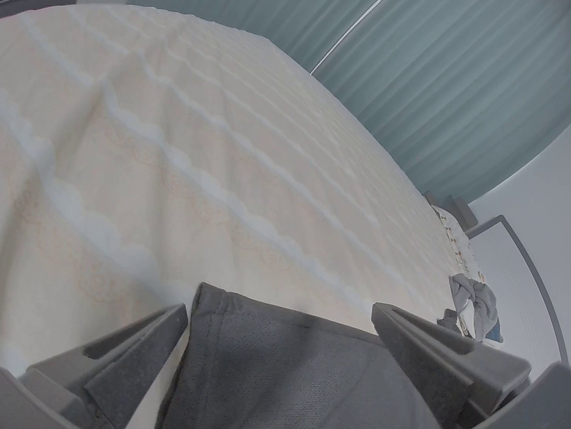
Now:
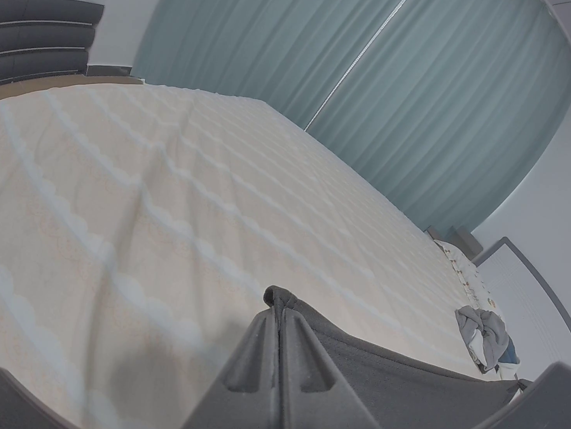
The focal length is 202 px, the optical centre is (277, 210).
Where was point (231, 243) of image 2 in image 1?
[214, 156]
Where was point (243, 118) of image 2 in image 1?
[241, 46]
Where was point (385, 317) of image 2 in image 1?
[388, 269]
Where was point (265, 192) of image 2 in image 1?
[261, 113]
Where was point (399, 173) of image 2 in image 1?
[404, 131]
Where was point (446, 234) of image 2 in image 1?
[443, 202]
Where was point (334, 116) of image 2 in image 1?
[342, 63]
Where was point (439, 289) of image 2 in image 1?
[436, 252]
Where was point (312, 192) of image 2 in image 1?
[316, 127]
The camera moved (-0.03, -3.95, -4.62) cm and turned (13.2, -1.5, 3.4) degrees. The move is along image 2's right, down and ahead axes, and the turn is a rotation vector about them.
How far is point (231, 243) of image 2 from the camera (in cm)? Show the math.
Match in image 1: (214, 156)
Lens distortion: small
Without the rotation = (214, 156) rotated by (-13.2, 1.5, -3.4) degrees = (220, 207)
Disparity in y = 207 - 243 = -36 px
Pixels from centre = 207 - 210 = -3 px
Depth = (focal length * move down - pixels from centre * move ahead) / disparity = (202 * (-3.95) - (-3) * (-4.62)) / (-36) = (-797.9 - 13.86) / (-36) = -811.76 / (-36) = 22.5 cm
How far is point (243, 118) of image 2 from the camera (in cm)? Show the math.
Match in image 1: (241, 46)
Lens distortion: too large to triangulate
Depth by eye ~ 58.1 cm
